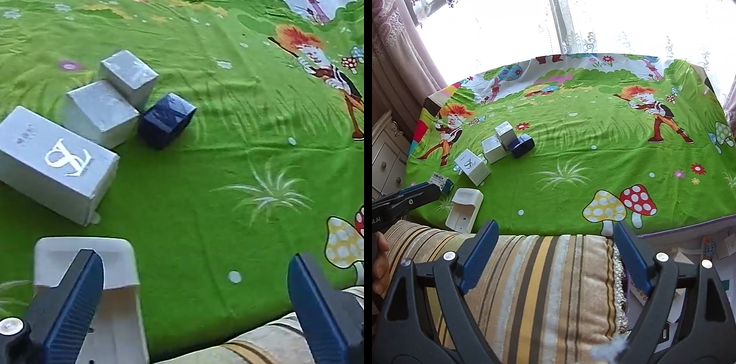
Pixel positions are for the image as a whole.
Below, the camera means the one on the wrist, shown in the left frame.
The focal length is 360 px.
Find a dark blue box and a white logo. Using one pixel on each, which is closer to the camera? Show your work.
Dark blue box: at (168, 120), depth ≈ 29.5 cm
White logo: at (51, 163), depth ≈ 21.4 cm
Comparison: 21.4 < 29.5
Closer: white logo
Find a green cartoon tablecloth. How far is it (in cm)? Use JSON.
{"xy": [229, 178], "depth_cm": 31.6}
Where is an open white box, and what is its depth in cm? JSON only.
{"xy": [106, 318], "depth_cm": 19.6}
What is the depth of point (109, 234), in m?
0.241
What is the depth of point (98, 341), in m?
0.186
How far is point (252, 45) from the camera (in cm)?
48.8
